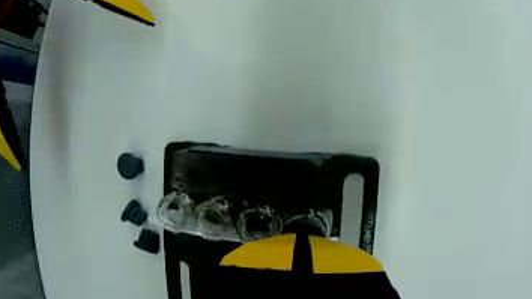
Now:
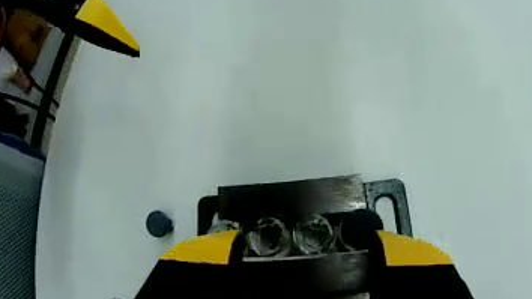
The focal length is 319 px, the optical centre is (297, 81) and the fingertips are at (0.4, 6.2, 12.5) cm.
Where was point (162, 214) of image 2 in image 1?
[133, 156]
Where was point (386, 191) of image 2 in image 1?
[358, 168]
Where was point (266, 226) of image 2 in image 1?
[213, 209]
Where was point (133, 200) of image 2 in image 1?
[109, 139]
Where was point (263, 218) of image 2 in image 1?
[213, 201]
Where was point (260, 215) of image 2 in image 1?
[212, 195]
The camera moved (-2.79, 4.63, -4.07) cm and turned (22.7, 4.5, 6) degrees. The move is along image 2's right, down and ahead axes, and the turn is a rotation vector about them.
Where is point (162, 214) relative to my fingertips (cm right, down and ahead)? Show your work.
In image 1: (133, 156)
Lens distortion: significant, but it mostly cancels in the depth
Without the rotation = (133, 156) rotated by (-22.7, -4.5, -6) degrees = (77, 346)
Shift in y = 346 − 214 = 132 px
Pixels from centre = 346 − 81 = 265 px
Depth = (focal length × move down − pixels from centre × move ahead) ÷ shift = (319 × 4.63 − 265 × (-4.07)) ÷ 132 = (1476.97 − (-1078.55)) ÷ 132 = 2555.52 ÷ 132 = 19.4 cm
Right of the camera ≈ -9.4 cm
Down from the camera ≈ 9.2 cm
From the fingertips = (right, down, depth) − fingertips = (-9.4, 9.2, 19.4) − (0.4, 6.2, 12.5) = (-9.8, 3.0, 6.9) cm
Between the fingers? no
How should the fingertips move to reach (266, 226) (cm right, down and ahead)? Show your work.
In image 1: (213, 209)
Lens distortion: significant, but it mostly cancels in the depth
Without the rotation = (213, 209) rotated by (-22.7, -4.5, -6) degrees = (181, 416)
Shift in y = 416 − 226 = 190 px
Pixels from centre = 416 − 81 = 335 px
Depth = (focal length × move down − pixels from centre × move ahead) ÷ shift = (319 × 4.63 − 335 × (-4.07)) ÷ 190 = (1476.97 − (-1363.45)) ÷ 190 = 2840.42 ÷ 190 = 14.9 cm
Right of the camera ≈ -1.6 cm
Down from the camera ≈ 7.3 cm
From the fingertips = (right, down, depth) − fingertips = (-1.6, 7.3, 14.9) − (0.4, 6.2, 12.5) = (-2.0, 1.1, 2.4) cm
Between the fingers? no
